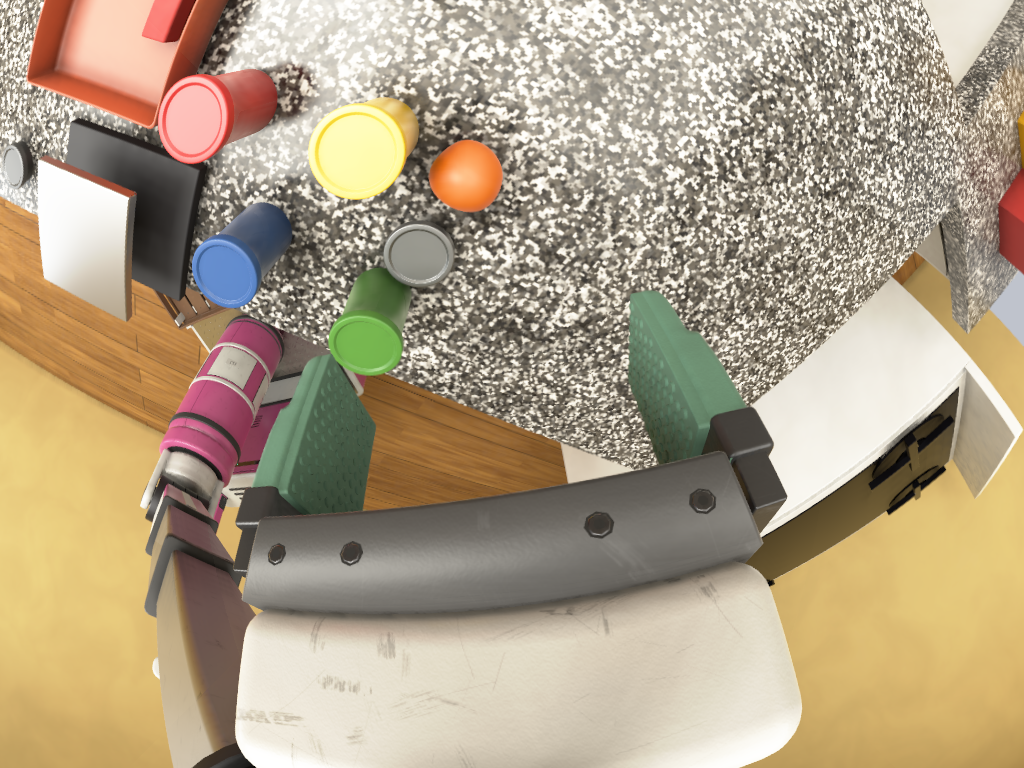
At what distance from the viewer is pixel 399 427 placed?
1948mm

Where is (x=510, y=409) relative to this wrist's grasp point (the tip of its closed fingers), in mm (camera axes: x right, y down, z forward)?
(6, 38, 381)

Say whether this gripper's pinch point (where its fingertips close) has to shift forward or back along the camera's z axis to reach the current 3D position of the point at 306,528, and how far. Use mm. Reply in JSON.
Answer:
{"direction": "back", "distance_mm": 63}

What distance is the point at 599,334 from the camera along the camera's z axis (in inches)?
17.17

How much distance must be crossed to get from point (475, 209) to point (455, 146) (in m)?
0.052

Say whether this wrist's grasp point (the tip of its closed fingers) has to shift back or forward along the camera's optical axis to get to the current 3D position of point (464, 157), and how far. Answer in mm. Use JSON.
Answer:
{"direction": "forward", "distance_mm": 121}

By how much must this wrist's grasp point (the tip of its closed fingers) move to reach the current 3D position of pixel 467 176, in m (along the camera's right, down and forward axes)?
(-0.023, -0.139, 0.124)

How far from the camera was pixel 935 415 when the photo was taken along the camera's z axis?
2.016 feet

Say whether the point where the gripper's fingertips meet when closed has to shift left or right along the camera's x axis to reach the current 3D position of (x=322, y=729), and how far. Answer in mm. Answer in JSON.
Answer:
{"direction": "left", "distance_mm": 21}

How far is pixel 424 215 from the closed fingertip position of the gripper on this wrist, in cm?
25.0

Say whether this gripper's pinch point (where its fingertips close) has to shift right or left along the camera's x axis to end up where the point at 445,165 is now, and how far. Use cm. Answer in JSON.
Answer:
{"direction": "left", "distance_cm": 3.9}

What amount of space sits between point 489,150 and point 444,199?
51 mm

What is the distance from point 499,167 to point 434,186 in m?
0.051

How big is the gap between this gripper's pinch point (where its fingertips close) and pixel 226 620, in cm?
22.4

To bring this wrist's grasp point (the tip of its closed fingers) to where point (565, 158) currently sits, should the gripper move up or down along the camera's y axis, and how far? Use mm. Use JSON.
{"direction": "up", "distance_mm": 182}

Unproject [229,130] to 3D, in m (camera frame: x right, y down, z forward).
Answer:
(-0.186, -0.167, 0.182)

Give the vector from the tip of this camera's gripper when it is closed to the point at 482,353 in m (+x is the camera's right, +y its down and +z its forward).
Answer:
(-0.024, -0.028, 0.312)

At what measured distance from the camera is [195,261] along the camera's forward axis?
0.781 ft

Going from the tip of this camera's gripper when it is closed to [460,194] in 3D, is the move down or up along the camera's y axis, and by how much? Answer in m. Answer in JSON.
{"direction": "up", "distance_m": 0.130}

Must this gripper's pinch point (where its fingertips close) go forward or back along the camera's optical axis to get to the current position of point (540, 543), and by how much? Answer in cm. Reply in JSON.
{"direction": "back", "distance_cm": 7.1}
